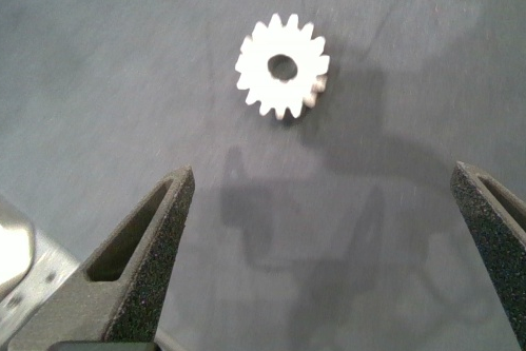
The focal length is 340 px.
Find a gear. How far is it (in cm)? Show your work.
Position in the image: (281, 64)
Edge pixels: (260, 101), (310, 23)
Size in pixels = √((310 - 260)² + (101 - 23)²) = 93 px
Real size ≈ 4.0 cm
Distance = focal length · real size / size in pixels = 340 · 4.0 / 93 = 14.6 cm
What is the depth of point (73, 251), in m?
0.23
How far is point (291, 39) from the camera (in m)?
0.15
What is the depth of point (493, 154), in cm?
17.8
